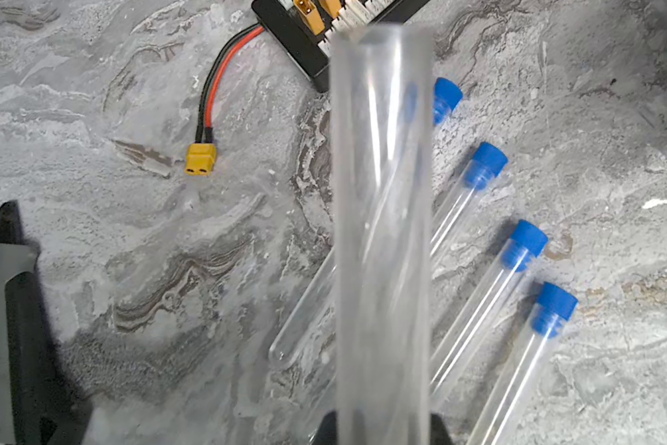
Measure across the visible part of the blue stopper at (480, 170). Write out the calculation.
True size ≈ 2.2 cm
Edge pixels: (469, 187), (497, 148)
Size in pixels = √((497 - 469)² + (187 - 148)²) = 48 px
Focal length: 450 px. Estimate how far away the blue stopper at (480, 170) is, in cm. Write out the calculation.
Depth = focal length × true size / size in pixels = 450 × 2.2 / 48 = 20.6 cm
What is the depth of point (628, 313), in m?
0.20
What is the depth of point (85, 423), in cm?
22.8
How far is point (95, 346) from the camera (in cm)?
23.9
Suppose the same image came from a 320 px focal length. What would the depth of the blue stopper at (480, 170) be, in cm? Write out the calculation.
Depth = focal length × true size / size in pixels = 320 × 2.2 / 48 = 14.7 cm
